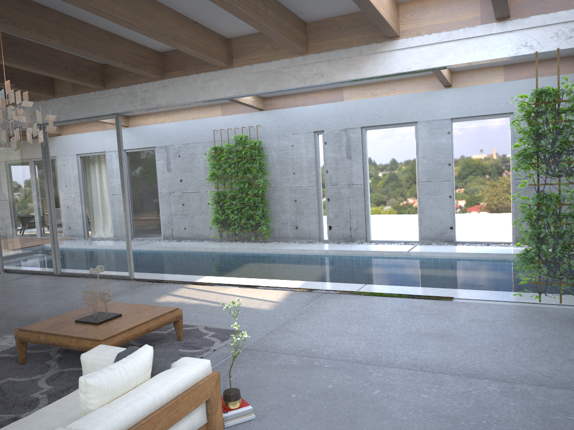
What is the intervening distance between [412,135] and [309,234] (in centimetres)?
315

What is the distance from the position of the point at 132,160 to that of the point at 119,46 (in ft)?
23.8

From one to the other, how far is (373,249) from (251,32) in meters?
4.98

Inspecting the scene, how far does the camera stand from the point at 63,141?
28.5ft

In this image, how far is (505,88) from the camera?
9225 mm

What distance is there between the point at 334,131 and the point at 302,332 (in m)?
6.54

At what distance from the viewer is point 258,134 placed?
11.6 meters

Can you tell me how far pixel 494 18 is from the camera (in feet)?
17.5

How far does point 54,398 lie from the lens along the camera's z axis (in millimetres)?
3833

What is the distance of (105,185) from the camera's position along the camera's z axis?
329 inches

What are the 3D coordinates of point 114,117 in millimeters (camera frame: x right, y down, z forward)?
(-2820, -1586, 8105)

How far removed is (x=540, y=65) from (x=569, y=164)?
15.6 feet

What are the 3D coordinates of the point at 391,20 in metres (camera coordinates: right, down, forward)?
(1.15, -2.14, 5.47)

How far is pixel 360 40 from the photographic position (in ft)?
19.7

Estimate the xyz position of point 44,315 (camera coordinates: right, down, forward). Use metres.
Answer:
(-3.10, 1.28, 6.33)

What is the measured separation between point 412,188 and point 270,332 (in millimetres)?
6064

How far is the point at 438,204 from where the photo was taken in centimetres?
998

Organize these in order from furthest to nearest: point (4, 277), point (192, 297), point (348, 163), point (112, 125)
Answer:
point (348, 163) > point (4, 277) > point (112, 125) > point (192, 297)

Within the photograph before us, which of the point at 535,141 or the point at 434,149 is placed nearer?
the point at 535,141

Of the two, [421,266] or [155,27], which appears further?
[421,266]

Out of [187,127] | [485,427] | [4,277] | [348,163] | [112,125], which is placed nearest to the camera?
[485,427]

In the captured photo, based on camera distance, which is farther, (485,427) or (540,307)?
(540,307)

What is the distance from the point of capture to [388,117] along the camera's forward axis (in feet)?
33.6
